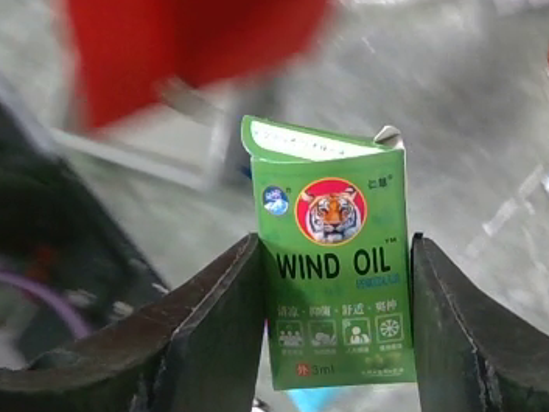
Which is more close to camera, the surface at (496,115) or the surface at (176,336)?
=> The surface at (176,336)
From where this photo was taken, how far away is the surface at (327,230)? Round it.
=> 13 cm
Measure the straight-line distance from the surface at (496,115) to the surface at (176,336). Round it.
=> 27 cm
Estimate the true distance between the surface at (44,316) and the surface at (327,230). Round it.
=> 39 cm
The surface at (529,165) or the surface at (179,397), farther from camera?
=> The surface at (529,165)
